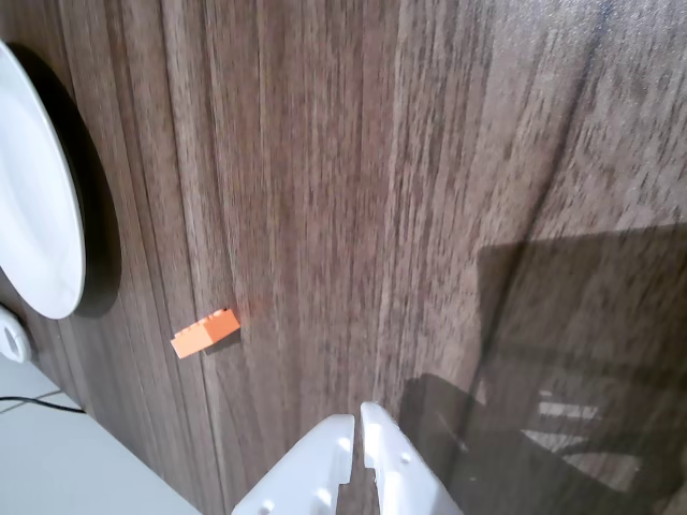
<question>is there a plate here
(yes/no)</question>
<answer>yes</answer>
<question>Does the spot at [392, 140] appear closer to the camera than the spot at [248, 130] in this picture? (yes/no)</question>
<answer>yes</answer>
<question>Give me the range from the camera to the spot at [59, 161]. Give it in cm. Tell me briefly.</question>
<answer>About 18.7 cm from the camera.</answer>
